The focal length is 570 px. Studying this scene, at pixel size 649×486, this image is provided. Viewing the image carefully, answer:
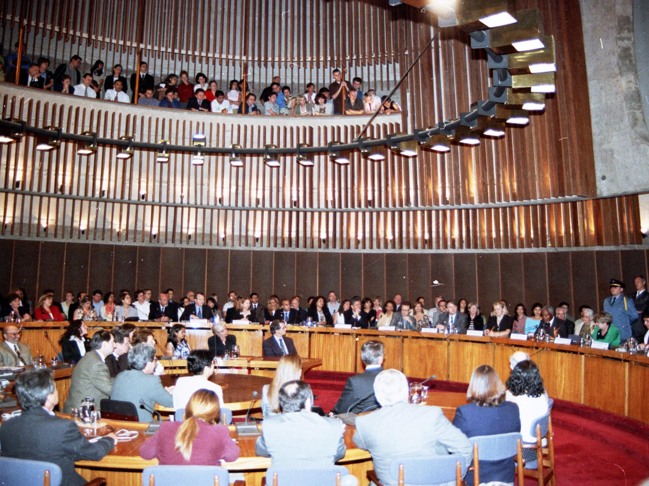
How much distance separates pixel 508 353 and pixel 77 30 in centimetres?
1065

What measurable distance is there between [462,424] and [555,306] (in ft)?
23.0

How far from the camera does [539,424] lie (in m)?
3.71

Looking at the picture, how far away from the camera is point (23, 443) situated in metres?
2.93

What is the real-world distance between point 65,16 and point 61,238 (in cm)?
467

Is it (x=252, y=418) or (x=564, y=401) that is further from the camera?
(x=564, y=401)

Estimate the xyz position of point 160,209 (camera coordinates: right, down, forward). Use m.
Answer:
(-3.39, -0.70, 12.05)

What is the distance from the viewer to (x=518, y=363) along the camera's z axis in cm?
405

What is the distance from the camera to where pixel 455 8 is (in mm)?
4252

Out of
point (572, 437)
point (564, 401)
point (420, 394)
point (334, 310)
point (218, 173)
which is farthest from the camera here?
point (218, 173)

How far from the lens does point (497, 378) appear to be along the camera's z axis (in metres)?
3.44

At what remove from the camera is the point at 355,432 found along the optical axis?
10.5ft

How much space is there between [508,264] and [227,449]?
8.10m

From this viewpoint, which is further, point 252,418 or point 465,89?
point 465,89

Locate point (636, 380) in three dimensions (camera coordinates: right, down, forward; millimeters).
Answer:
(3260, 1442, 5882)

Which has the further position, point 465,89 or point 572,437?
point 465,89

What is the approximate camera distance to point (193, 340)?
9.06m

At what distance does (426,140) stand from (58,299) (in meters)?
7.95

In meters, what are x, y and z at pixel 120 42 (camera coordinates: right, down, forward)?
(-4.41, -4.35, 12.58)

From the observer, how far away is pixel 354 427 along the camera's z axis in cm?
377

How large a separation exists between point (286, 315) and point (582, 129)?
5.67 metres

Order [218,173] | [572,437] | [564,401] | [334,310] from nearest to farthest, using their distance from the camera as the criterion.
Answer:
1. [572,437]
2. [564,401]
3. [334,310]
4. [218,173]

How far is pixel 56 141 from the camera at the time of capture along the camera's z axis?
7.81m
